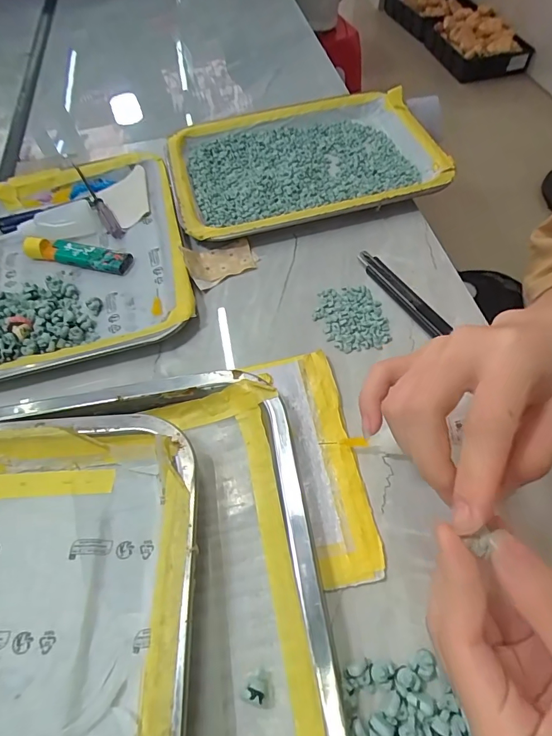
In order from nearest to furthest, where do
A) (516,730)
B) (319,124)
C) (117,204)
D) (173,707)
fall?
(516,730), (173,707), (117,204), (319,124)

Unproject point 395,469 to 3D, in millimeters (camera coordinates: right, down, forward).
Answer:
(76, 64, 275)

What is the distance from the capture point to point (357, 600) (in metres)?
0.24

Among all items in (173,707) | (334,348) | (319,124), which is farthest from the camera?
(319,124)

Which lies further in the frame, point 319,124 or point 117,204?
point 319,124

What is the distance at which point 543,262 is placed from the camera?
364 millimetres

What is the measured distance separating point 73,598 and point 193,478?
0.09 m

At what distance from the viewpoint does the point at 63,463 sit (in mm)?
271

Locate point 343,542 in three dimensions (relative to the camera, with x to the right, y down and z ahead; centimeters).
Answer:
(3.9, 10.1, 25.0)

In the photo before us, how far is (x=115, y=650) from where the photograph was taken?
215 millimetres

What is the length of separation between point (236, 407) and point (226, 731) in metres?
0.17

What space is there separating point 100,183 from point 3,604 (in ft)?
1.38

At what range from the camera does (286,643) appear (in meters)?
0.22

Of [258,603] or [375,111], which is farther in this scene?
[375,111]

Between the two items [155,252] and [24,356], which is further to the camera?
[155,252]

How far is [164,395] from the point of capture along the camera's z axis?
0.30 m

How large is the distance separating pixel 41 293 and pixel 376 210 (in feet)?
1.02

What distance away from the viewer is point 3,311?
370 mm

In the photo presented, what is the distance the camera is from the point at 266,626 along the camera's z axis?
23.0 centimetres

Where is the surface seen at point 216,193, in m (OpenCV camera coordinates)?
(-0.061, -0.176, 0.438)

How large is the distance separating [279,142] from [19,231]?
29.2 centimetres

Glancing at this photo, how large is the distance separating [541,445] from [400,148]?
0.40m

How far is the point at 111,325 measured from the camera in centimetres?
36.1
